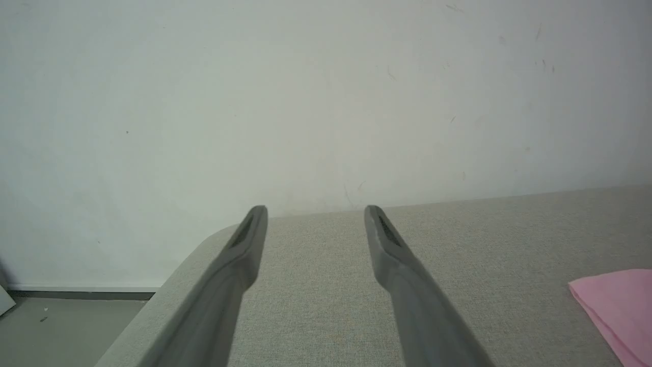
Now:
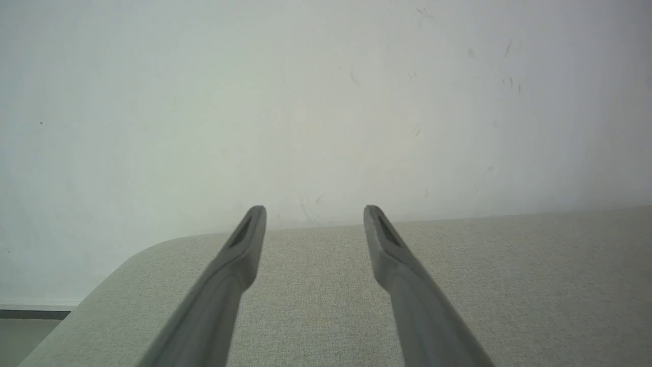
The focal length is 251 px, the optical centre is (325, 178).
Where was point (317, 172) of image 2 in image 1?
[358, 161]
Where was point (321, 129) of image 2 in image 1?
[361, 121]
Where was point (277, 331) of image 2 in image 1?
[340, 280]
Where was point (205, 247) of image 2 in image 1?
[269, 227]
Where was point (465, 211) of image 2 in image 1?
[504, 192]
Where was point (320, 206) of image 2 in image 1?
[362, 192]
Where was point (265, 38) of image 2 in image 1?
[310, 45]
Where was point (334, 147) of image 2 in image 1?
[374, 137]
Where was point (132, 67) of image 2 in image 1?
[200, 80]
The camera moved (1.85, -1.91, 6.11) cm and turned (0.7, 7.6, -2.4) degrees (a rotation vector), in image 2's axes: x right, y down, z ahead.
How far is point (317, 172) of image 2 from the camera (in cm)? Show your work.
Same point in image 1: (358, 161)
Lens distortion: small
Without the rotation = (358, 161) rotated by (-0.7, -7.6, 2.4) degrees = (325, 165)
Parallax in x = 325 − 317 = 8 px, too small to triangulate
Depth ≈ 52.0 cm
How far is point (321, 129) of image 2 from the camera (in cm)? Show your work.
Same point in image 1: (361, 121)
Lens distortion: small
Without the rotation = (361, 121) rotated by (-0.7, -7.6, 2.4) degrees = (330, 126)
Parallax in x = 330 − 321 = 9 px, too small to triangulate
Depth ≈ 48.3 cm
